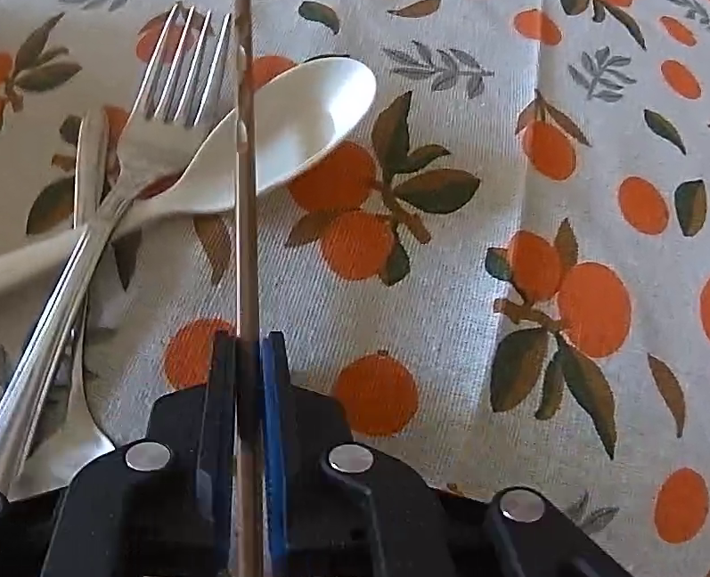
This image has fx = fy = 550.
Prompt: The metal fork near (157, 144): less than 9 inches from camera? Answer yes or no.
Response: yes

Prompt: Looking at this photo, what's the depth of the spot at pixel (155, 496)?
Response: 2.9 inches

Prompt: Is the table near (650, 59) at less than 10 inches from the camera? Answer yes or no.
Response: yes

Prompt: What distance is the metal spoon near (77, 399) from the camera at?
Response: 4.8 inches

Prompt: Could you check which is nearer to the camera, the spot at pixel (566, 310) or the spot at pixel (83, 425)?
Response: the spot at pixel (83, 425)

